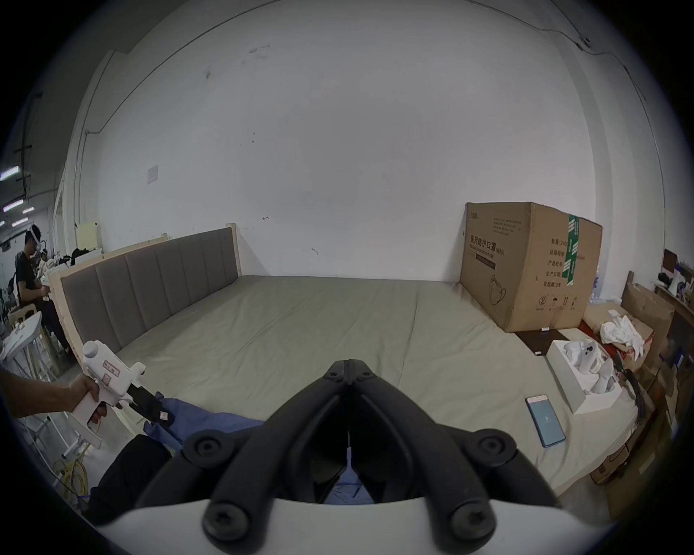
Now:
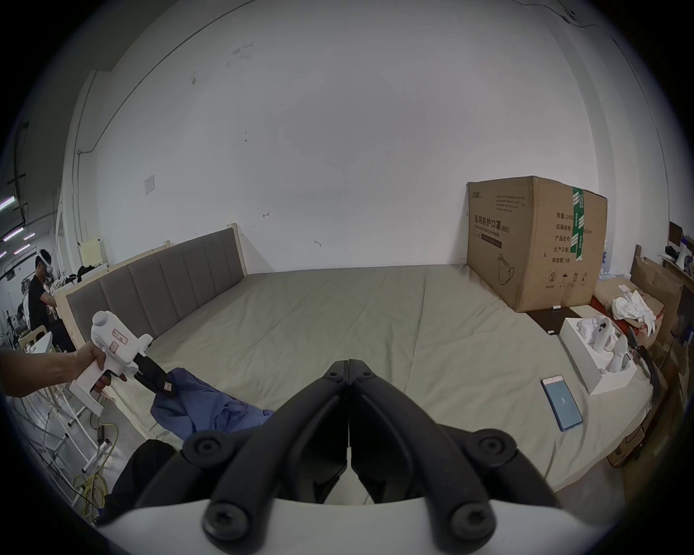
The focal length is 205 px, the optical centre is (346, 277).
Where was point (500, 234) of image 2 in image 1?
[494, 255]
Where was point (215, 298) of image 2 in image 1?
[208, 296]
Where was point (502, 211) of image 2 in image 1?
[498, 233]
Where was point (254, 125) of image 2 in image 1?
[262, 128]
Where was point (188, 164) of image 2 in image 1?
[193, 159]
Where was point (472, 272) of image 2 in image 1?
[464, 290]
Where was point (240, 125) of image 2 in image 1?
[248, 126]
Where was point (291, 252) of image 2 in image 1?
[287, 257]
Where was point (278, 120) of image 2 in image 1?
[287, 125]
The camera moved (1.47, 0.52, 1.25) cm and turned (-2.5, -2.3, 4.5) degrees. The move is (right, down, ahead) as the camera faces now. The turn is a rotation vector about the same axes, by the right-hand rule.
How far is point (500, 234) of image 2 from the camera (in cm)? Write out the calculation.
In image 1: (494, 255)
Lens distortion: too large to triangulate
Estimated depth ≈ 71.1 cm
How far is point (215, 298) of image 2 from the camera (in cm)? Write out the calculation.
In image 1: (208, 296)
Lens distortion: too large to triangulate
Estimated depth ≈ 100.9 cm
